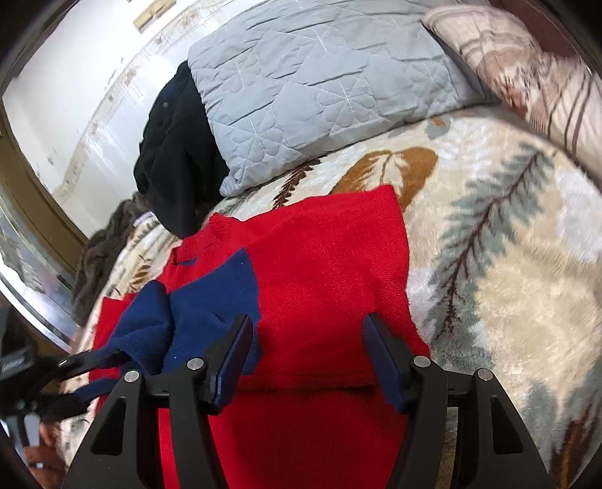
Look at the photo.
Prompt: delta depth the black garment located at (177, 158) vs the blue sleeve located at (151, 324)?
a) 4cm b) 8cm c) 15cm d) 2cm
Response: c) 15cm

Prompt: Estimate the extra distance from the camera to pixel (327, 299) compared with pixel (351, 348). (Unit: centimeters) Roughly is fine.
Response: 2cm.

Prompt: I wonder if the collar located at (218, 230) is further away from the camera than pixel (160, 301).
a) Yes b) No
Response: a) Yes

Prompt: Find which of pixel (147, 249) and pixel (373, 364) lies farther from the camera.
a) pixel (373, 364) b) pixel (147, 249)
Response: b) pixel (147, 249)

Prompt: How far back from pixel (422, 371) is pixel (299, 198) along the optical axis?
a) 11cm b) 20cm c) 35cm d) 7cm
Response: b) 20cm

Prompt: how far between the blue sleeve located at (151, 324) and the collar located at (218, 230)
a) 6cm b) 14cm
Response: b) 14cm

